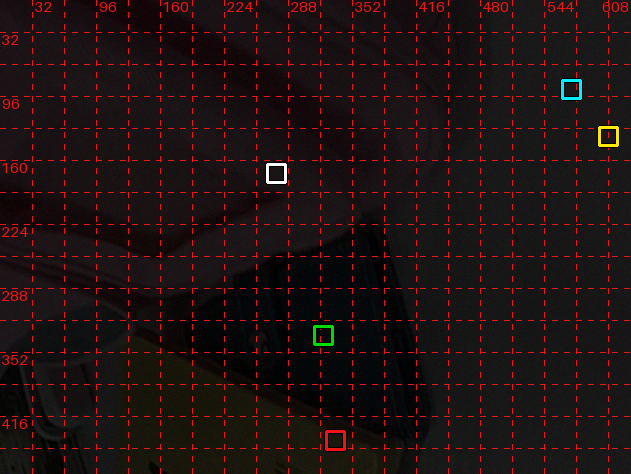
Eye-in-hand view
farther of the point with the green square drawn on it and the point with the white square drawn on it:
The point with the green square drawn on it.
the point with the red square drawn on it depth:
17cm.
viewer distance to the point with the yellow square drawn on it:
16cm.
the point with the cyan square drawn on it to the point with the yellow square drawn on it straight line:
2cm.
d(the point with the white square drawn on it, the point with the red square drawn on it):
9cm.
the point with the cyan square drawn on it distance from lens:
17cm.
